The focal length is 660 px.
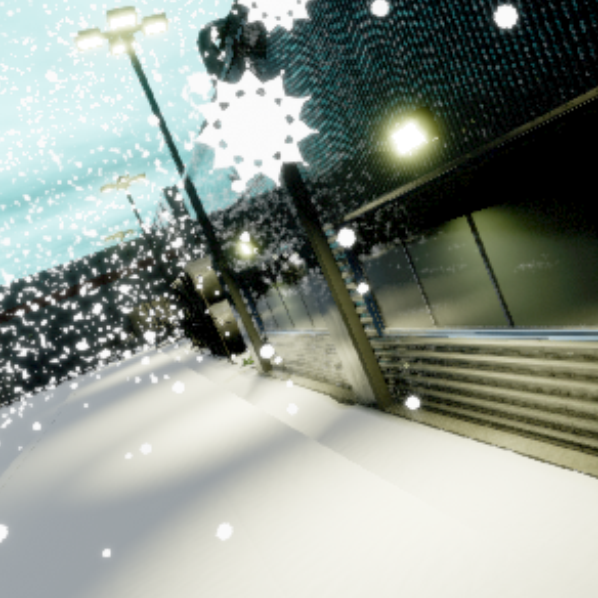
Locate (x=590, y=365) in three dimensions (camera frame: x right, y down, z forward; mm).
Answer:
(2102, 476, 4441)

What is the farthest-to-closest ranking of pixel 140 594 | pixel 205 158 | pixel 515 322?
pixel 205 158
pixel 140 594
pixel 515 322

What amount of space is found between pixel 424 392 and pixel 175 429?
725 cm

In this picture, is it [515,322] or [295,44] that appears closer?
[515,322]

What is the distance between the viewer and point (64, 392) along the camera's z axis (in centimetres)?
4967

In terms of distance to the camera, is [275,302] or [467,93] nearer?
[467,93]

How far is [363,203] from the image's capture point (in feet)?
23.4

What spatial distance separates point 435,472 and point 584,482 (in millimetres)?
1707

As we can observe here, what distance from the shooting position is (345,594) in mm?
4390

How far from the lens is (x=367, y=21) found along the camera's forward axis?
18.0 ft

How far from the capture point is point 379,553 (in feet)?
15.5

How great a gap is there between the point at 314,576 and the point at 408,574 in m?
0.85

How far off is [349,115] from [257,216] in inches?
214

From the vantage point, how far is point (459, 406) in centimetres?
690

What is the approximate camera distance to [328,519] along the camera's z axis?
5748mm

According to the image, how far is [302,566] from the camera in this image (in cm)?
512

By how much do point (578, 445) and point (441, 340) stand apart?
1975mm

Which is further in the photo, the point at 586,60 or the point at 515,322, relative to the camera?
the point at 515,322

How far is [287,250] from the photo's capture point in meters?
11.1

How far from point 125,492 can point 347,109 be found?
6.57 m

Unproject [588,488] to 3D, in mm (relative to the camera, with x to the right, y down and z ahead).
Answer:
(2098, 1367, 4485)

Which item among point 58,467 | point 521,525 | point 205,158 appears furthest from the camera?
point 58,467

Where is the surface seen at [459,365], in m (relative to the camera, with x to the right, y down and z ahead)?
(1.65, 0.67, 6.49)
